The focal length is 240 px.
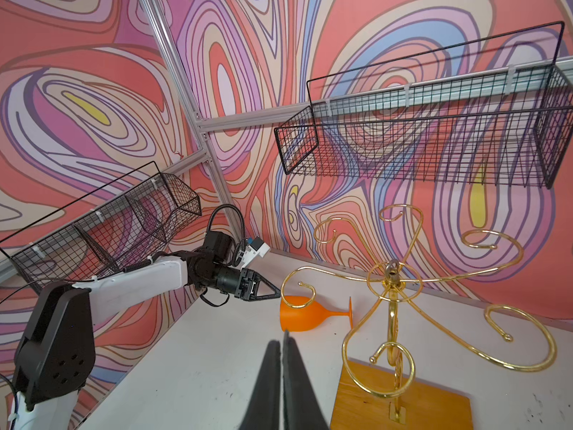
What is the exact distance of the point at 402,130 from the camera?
513mm

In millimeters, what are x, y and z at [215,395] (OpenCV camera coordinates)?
(-164, 384, 544)

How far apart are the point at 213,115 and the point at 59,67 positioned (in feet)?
1.185

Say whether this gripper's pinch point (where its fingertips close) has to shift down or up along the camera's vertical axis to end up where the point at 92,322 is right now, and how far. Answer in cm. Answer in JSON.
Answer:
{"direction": "down", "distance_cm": 9.8}

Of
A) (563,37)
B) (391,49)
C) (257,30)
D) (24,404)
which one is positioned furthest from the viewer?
(257,30)

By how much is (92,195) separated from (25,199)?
116mm

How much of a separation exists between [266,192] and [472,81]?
22.85 inches

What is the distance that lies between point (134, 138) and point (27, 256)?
345 millimetres

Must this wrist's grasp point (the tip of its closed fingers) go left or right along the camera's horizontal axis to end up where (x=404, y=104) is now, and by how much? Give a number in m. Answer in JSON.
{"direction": "right", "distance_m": 0.216}

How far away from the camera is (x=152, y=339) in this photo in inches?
29.82

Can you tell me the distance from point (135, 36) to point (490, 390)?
1078 mm

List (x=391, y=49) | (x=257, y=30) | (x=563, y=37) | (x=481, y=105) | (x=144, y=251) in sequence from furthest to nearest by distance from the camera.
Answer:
1. (x=144, y=251)
2. (x=257, y=30)
3. (x=391, y=49)
4. (x=481, y=105)
5. (x=563, y=37)

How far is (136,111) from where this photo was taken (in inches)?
25.56

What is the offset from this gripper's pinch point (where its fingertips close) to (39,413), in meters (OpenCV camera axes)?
(-0.315, 0.187, 0.204)

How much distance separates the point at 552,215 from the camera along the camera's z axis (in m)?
0.453

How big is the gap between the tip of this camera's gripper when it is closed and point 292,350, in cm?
0.7

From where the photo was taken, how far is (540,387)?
1.417ft

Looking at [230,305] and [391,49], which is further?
[230,305]

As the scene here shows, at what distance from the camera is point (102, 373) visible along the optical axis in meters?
0.647

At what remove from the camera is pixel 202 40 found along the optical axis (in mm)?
639

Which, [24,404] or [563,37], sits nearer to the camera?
[24,404]

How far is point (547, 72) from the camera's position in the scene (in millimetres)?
335

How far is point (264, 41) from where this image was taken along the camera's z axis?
1.857ft

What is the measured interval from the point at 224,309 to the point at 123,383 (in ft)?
0.988

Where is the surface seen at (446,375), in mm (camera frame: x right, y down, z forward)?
(311, 292, 477)

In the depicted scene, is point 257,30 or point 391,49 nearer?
point 391,49

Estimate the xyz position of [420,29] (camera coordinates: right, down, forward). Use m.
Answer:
(0.232, -0.299, 0.422)
